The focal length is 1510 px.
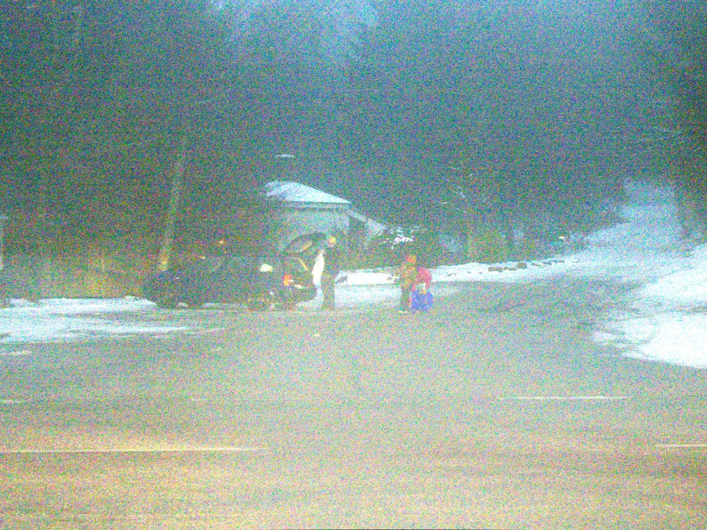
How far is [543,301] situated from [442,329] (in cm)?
1150

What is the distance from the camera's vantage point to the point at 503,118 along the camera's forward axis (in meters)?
66.3

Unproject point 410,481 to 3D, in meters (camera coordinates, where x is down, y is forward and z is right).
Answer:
(1.38, 9.72, 0.37)

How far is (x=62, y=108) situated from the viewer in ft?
124

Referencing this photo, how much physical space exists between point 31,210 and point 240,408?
23.6 m

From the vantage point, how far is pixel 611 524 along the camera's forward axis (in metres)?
8.34

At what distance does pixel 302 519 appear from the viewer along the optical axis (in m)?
8.45

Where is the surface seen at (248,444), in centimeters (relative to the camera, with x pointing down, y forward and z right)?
(133, 1132, -78)

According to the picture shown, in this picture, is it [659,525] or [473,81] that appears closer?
[659,525]

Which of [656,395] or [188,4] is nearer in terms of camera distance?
[656,395]

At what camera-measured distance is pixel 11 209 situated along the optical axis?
36.0 meters

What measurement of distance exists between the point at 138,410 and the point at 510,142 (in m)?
56.2

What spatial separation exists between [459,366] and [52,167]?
66.6 feet

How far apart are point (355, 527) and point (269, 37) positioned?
115 ft

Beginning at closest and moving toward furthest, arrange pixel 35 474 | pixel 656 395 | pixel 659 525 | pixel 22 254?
pixel 659 525
pixel 35 474
pixel 656 395
pixel 22 254

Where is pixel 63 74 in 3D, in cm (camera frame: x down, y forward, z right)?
(-470, 3769, -720)

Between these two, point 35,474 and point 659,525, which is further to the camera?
point 35,474

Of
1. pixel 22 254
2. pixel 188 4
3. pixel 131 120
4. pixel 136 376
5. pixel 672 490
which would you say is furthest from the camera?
pixel 131 120

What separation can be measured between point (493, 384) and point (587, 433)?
15.7 ft

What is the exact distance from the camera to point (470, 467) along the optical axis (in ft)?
33.8

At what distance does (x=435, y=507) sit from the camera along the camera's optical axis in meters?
8.89

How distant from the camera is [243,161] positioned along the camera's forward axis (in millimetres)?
47128

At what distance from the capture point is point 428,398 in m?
15.0
